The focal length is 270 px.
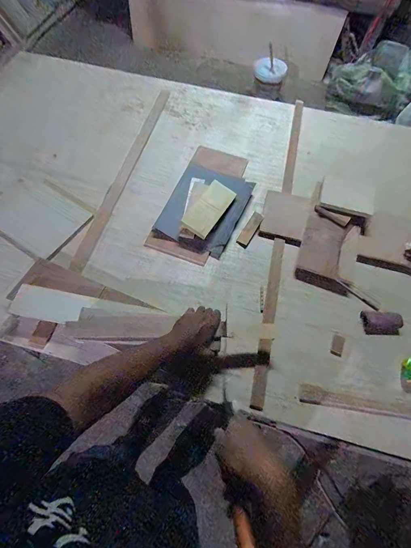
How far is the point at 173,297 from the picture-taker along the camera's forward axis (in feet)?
2.462

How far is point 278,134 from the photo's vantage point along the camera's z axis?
1044 millimetres

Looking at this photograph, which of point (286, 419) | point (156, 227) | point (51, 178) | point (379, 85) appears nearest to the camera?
point (286, 419)

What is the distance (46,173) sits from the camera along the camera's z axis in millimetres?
1026

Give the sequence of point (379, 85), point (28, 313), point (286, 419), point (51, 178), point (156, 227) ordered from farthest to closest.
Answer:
point (379, 85) > point (51, 178) > point (156, 227) > point (28, 313) > point (286, 419)

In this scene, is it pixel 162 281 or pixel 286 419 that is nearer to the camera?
pixel 286 419

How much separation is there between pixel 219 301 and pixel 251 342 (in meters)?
0.139

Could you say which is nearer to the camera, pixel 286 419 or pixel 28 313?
pixel 286 419

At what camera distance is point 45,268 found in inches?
28.26

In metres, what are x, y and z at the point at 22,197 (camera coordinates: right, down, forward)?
(-0.706, -0.296, 1.038)

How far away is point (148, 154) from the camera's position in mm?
943

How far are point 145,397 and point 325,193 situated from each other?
771 mm

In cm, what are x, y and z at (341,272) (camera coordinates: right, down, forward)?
(38.9, -0.4, 77.2)

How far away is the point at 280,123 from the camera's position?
3.500 feet

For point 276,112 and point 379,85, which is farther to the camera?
point 379,85

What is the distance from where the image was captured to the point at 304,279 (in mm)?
772

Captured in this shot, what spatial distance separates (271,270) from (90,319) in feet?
1.646

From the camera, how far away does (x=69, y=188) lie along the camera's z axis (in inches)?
45.65

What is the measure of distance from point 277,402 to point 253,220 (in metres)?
0.522

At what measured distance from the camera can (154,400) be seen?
0.480 m

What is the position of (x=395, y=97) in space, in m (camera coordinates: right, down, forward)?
(1.193, -1.105, 1.688)

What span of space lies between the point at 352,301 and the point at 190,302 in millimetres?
448

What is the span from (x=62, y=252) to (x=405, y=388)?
960 millimetres
